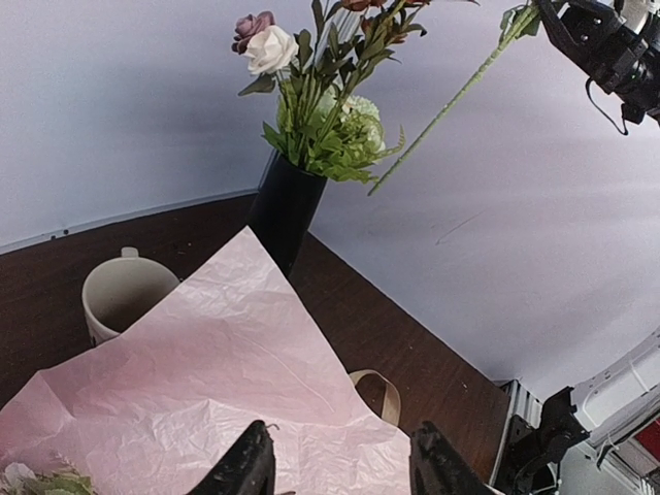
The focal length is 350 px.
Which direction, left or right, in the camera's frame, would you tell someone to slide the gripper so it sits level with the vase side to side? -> left
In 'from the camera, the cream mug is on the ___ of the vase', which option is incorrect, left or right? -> right
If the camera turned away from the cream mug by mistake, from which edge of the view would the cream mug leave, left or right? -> left
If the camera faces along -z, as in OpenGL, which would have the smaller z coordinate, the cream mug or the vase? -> the vase
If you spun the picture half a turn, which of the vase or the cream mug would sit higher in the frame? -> the cream mug
